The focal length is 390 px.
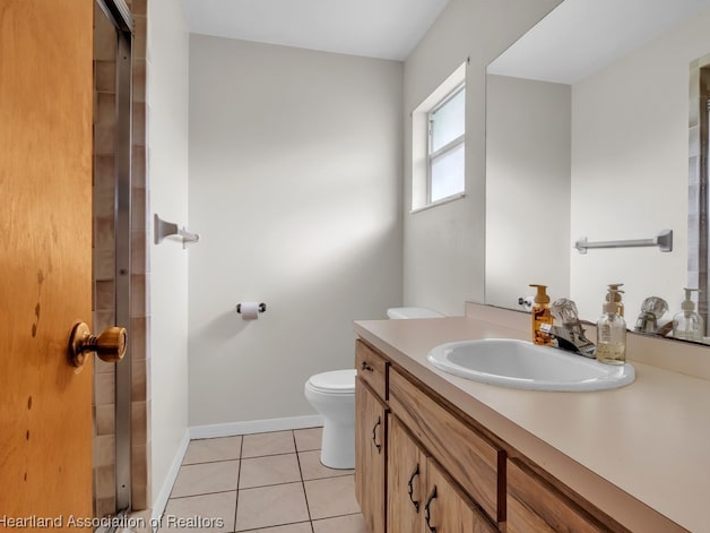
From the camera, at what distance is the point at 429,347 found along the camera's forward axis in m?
1.14

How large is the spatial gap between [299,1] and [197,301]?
1.81 metres

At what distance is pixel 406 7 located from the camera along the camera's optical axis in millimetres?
2130

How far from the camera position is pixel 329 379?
213cm

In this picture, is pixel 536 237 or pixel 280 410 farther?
pixel 280 410

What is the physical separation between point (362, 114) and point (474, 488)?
2415 mm

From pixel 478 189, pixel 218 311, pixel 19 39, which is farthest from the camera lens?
pixel 218 311

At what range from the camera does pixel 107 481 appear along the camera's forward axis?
1.45 meters

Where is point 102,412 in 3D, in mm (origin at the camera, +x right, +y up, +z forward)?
(-939, -542, 1434)

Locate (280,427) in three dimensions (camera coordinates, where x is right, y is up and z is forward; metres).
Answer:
(-0.49, -1.05, 2.53)

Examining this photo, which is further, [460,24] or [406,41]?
[406,41]

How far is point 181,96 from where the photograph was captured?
85.4 inches

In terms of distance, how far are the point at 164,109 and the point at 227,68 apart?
2.75 feet

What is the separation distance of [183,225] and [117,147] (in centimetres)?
85

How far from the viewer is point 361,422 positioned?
5.06 ft

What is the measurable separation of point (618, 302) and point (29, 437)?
117 cm

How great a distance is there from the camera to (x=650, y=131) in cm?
101

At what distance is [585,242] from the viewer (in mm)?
1202

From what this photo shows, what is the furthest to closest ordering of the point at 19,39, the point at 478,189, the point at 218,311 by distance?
the point at 218,311 → the point at 478,189 → the point at 19,39

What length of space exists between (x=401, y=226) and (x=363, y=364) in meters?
1.44

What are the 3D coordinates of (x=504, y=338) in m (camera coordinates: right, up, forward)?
(0.49, -0.24, 1.28)

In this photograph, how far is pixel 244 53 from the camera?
96.8 inches

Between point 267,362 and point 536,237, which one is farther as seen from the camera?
point 267,362
